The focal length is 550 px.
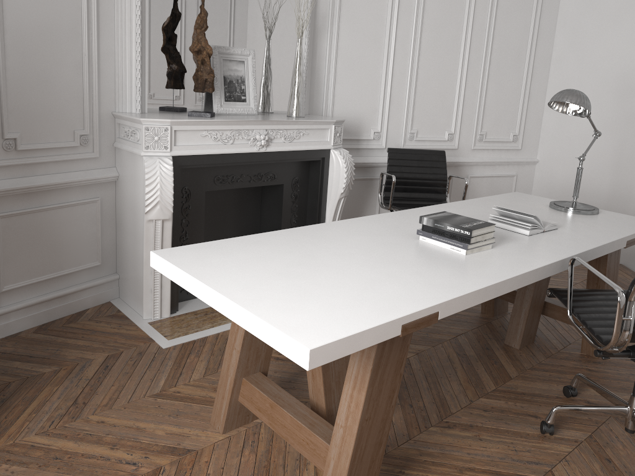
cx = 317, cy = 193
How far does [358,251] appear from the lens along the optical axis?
216cm

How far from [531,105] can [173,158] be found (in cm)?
356

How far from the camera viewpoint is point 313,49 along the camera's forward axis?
13.4ft

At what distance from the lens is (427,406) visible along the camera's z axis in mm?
2466

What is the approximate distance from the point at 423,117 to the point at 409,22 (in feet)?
2.58

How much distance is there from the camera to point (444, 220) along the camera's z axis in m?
2.33

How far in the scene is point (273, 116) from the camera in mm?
3672

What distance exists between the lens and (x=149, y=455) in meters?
2.03

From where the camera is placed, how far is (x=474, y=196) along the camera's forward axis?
5048 mm

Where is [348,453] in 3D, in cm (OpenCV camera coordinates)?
(10, 81, 170)

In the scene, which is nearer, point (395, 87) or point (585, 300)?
point (585, 300)

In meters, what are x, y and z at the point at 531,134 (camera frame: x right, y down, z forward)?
(2.03, -0.56, 5.20)

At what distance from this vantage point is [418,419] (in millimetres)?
2359

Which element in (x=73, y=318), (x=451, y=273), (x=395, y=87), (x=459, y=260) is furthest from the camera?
(x=395, y=87)

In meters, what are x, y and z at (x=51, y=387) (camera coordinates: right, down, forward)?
(-1.17, 0.85, 2.42)

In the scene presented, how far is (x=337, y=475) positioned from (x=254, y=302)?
24.6 inches

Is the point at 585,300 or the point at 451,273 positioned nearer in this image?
the point at 451,273

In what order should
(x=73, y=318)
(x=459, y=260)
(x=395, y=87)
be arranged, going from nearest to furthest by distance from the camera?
(x=459, y=260) → (x=73, y=318) → (x=395, y=87)

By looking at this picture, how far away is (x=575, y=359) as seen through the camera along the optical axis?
9.83 ft

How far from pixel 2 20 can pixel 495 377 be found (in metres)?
2.95

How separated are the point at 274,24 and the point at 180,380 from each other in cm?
239

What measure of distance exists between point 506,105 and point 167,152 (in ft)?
10.8

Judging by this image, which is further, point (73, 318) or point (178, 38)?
point (178, 38)
